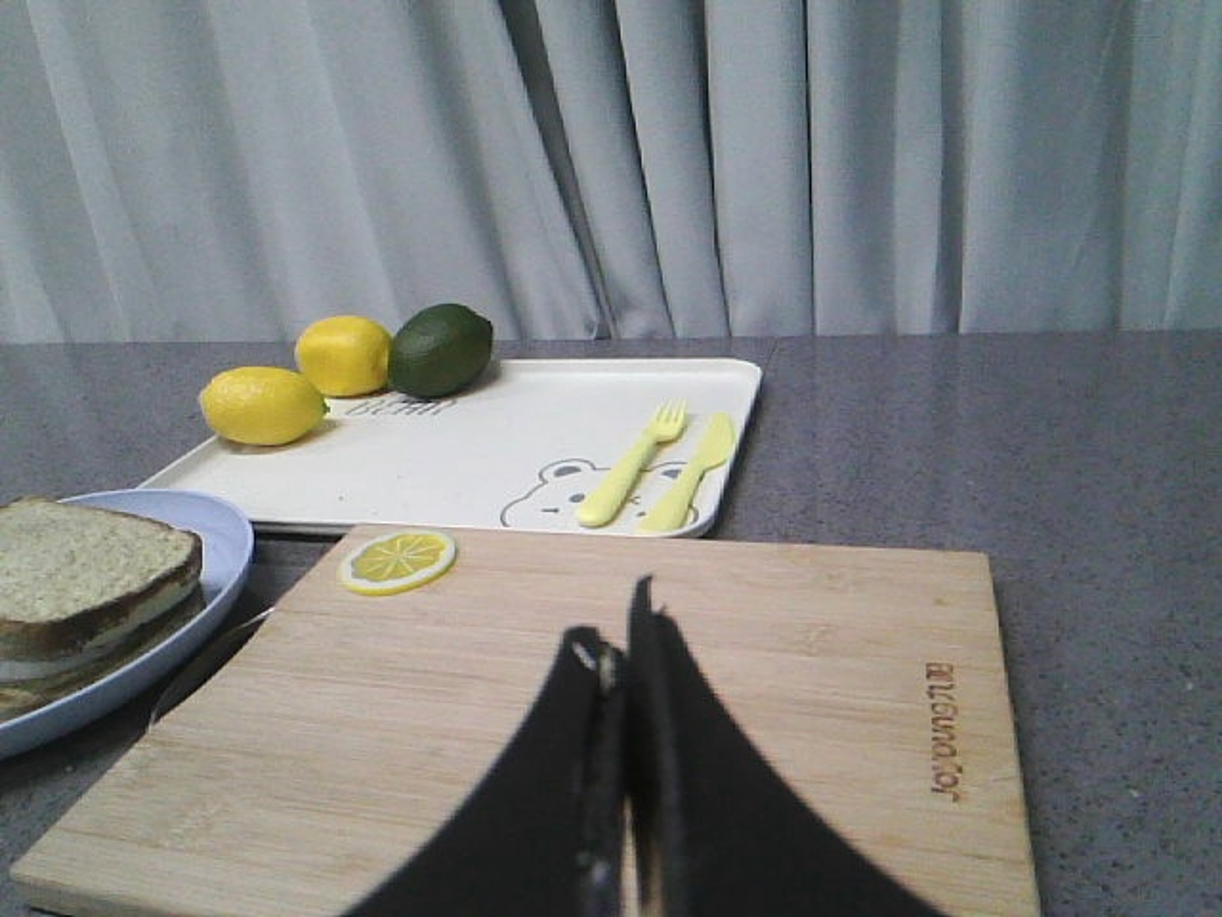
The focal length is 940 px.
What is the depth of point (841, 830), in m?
0.299
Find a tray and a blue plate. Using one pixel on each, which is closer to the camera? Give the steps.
Tray: pixel (506, 453), depth ~ 63.0 cm
Blue plate: pixel (226, 533), depth ~ 52.1 cm
Depths: 52.1 < 63.0
Closer to the camera: blue plate
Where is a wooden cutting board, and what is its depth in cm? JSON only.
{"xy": [316, 763], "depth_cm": 35.6}
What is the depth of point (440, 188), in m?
0.822
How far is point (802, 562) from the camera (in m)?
0.442
